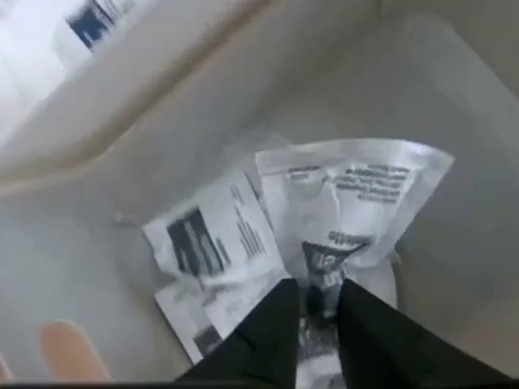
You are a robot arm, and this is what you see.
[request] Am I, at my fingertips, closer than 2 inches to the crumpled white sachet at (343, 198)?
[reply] yes
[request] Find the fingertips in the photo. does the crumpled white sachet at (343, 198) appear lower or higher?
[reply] higher
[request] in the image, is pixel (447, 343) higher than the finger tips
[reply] no
